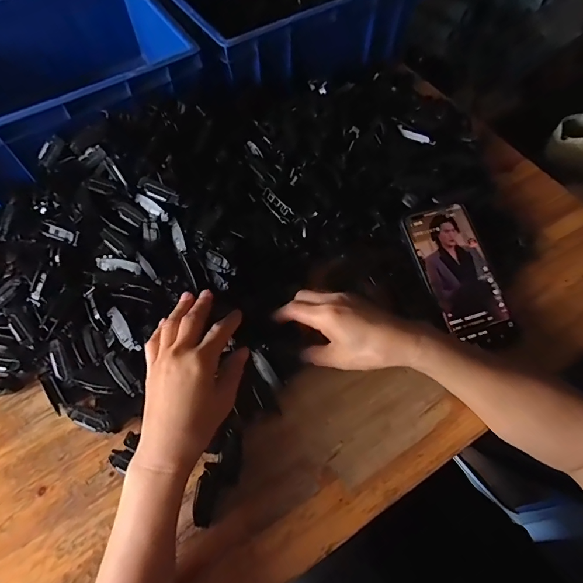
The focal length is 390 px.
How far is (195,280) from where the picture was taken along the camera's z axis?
385 mm

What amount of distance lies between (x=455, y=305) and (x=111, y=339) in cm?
34.6

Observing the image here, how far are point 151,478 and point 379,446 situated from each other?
7.86 inches

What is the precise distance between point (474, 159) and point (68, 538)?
0.59 metres

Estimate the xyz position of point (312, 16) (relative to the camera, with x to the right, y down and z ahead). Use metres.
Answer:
(0.026, -0.351, 0.495)

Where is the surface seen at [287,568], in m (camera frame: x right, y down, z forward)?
(-0.003, 0.226, 0.317)

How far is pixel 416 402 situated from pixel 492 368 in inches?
3.16

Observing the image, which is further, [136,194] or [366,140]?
[366,140]

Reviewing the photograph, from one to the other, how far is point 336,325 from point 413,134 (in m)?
0.29

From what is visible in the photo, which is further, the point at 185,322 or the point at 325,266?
the point at 325,266

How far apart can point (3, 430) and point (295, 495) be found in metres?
0.29

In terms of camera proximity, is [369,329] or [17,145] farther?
[17,145]

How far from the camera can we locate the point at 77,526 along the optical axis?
33.3 cm

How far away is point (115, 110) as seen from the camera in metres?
0.45

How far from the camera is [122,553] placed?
264 mm

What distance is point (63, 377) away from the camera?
0.38 meters

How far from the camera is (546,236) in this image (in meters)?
0.48

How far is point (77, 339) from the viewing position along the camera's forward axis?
384 millimetres

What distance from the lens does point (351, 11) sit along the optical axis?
0.52 meters

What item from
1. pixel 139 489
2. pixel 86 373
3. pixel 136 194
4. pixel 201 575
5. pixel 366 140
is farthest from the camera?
pixel 366 140

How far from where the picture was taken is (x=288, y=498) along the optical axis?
1.117 feet

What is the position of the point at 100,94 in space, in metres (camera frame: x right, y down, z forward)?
(-0.213, -0.220, 0.433)

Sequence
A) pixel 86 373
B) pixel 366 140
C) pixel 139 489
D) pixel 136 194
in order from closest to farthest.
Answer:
1. pixel 139 489
2. pixel 86 373
3. pixel 136 194
4. pixel 366 140
